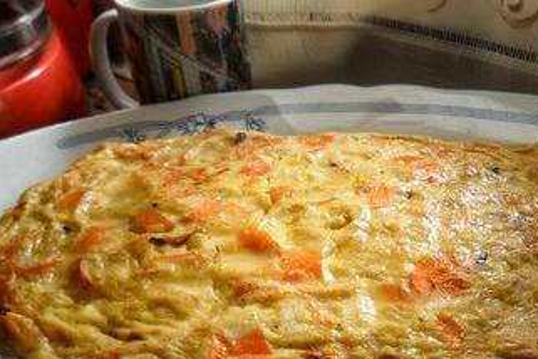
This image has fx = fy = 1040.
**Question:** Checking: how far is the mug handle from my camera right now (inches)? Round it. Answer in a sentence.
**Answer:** It's 24 in away.

